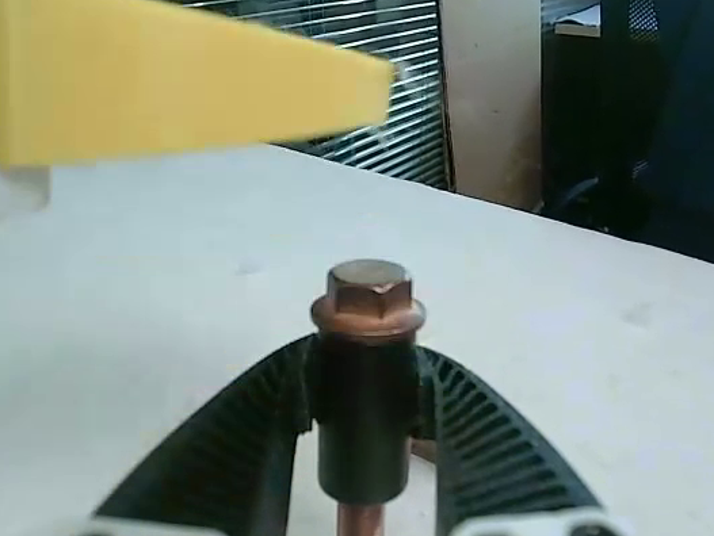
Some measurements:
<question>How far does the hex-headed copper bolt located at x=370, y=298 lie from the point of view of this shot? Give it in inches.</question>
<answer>4.5 inches</answer>
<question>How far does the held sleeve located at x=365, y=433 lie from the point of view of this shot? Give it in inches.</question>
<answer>4.8 inches</answer>
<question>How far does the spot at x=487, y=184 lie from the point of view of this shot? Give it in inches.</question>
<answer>74.3 inches</answer>
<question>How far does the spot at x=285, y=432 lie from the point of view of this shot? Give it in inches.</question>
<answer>4.2 inches</answer>
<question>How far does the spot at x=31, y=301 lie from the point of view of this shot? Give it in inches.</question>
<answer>16.8 inches</answer>
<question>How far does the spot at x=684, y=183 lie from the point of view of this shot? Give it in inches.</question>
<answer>25.8 inches</answer>
